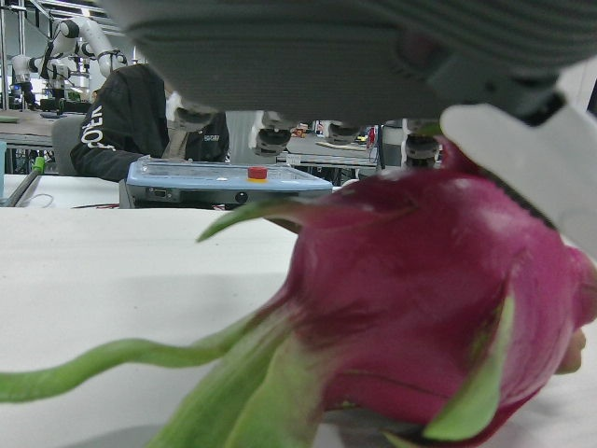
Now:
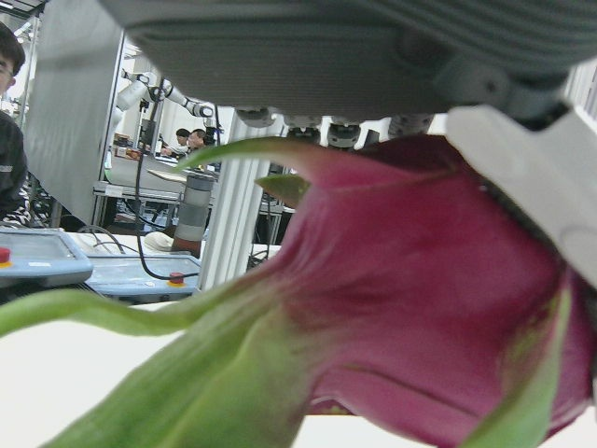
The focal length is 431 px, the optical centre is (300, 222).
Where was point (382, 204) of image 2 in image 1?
moved
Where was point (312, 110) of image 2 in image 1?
moved
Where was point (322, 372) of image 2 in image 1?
moved
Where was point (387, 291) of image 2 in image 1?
moved
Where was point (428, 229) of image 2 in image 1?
moved
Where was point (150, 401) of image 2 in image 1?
moved
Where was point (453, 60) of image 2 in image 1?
on the gripper
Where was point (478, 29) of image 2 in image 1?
on the gripper
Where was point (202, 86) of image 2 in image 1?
on the gripper
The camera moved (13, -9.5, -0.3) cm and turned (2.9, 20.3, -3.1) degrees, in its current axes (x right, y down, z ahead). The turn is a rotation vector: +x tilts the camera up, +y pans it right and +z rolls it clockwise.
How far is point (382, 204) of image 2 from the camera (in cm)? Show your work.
Match in image 1: it moved, so can't triangulate
Depth ≈ 10.8 cm
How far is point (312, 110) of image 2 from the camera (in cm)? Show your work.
Match in image 1: it moved, so can't triangulate
Depth ≈ 9.3 cm
